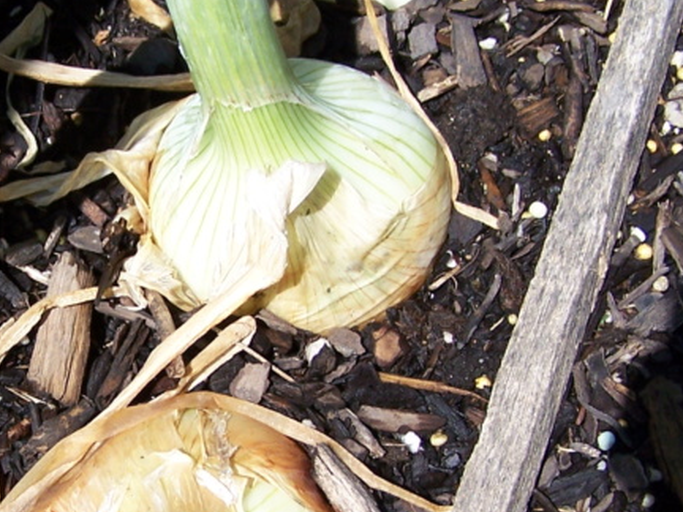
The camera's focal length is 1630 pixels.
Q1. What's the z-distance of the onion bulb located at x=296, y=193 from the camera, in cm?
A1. 42.2

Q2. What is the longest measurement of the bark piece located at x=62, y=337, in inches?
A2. 1.7

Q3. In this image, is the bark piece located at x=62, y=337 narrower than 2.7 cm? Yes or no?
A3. yes

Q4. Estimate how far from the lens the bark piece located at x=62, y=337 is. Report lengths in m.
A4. 0.475

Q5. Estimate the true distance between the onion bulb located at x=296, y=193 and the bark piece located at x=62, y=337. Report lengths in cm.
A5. 9.0

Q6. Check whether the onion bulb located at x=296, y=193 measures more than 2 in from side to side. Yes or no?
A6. yes

